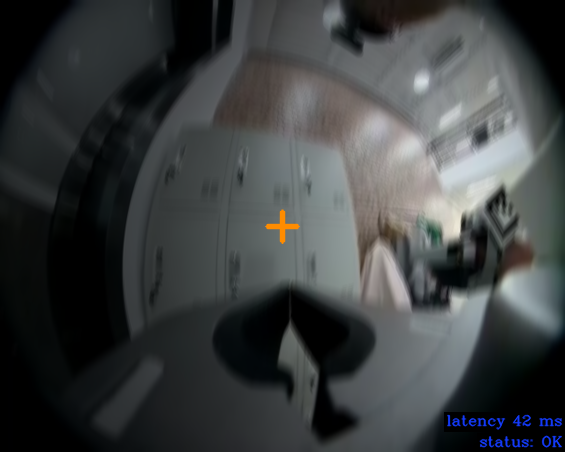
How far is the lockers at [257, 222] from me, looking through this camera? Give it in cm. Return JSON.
{"value_cm": 47.7}

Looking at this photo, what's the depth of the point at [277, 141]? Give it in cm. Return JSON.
{"value_cm": 58.9}

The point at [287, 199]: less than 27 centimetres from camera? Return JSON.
{"value": false}

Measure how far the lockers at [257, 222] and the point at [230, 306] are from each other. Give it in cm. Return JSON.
{"value_cm": 41.7}

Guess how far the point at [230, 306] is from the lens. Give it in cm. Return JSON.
{"value_cm": 6.9}

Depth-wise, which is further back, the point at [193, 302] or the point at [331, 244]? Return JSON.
{"value": "point at [331, 244]"}

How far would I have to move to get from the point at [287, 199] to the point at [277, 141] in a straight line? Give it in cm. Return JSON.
{"value_cm": 30.9}

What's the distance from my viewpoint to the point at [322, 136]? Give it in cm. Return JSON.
{"value_cm": 131.4}

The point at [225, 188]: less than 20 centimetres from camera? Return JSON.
{"value": false}

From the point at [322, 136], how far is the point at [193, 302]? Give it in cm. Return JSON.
{"value_cm": 173.0}

